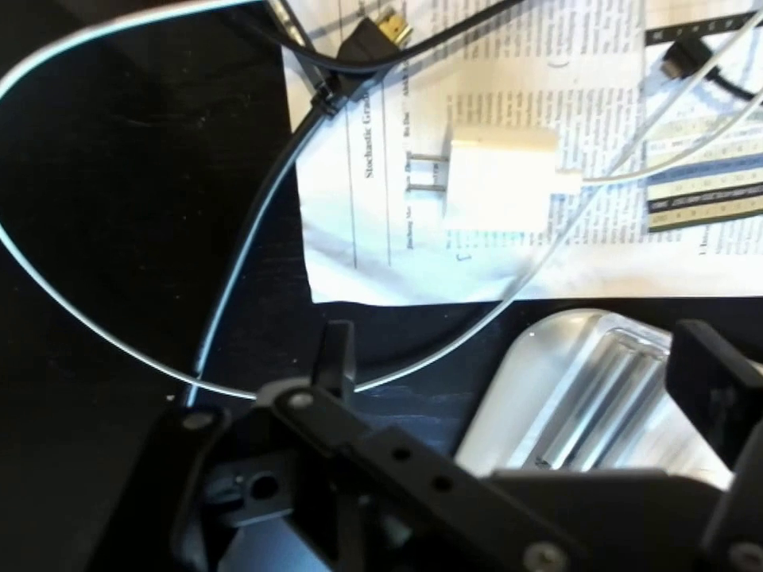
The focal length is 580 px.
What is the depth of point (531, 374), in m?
0.299
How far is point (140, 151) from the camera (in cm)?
26.3
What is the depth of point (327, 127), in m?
0.257
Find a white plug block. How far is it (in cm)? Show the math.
Pixel: (506, 177)
Endpoints: (448, 176), (581, 181)
Span in pixels = √((581 - 448)² + (181 - 176)²) = 133 px
Actual span ≈ 6.1 cm
Depth = focal length × actual span / span in pixels = 580 × 6.1 / 133 = 26.6 cm
